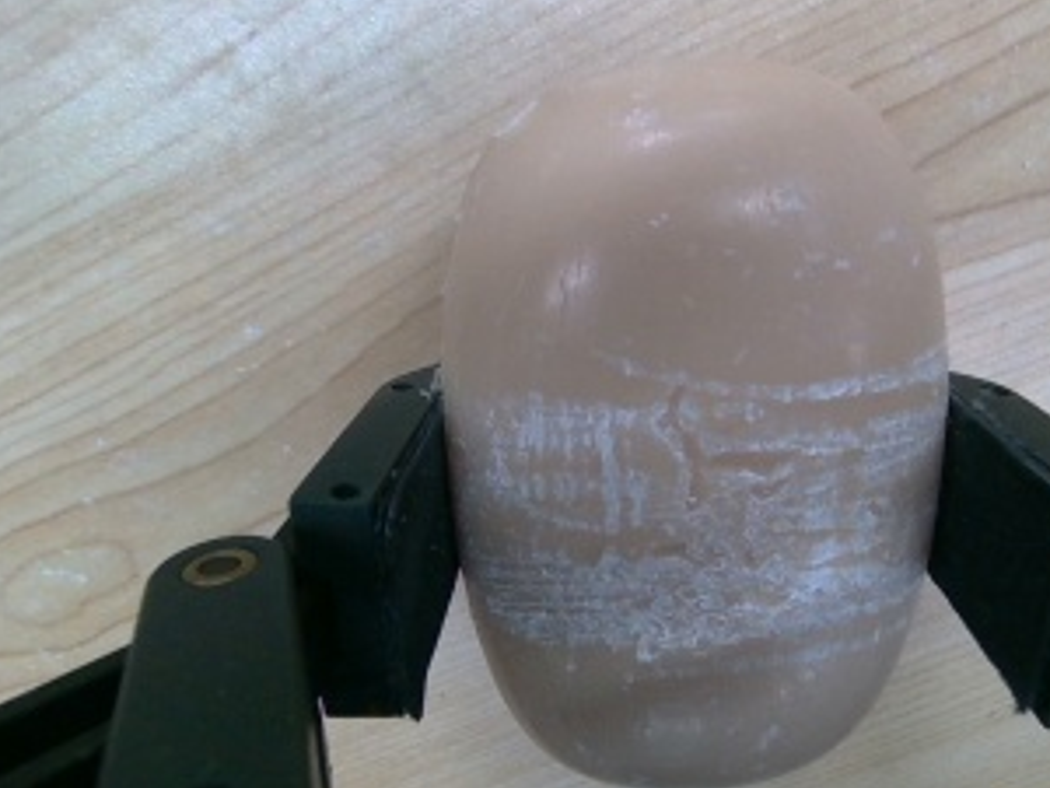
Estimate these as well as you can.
1. The tan soap bar less wide than 2 cm? (Y/N)
N.
2. the depth at the tan soap bar?
6.4 cm.
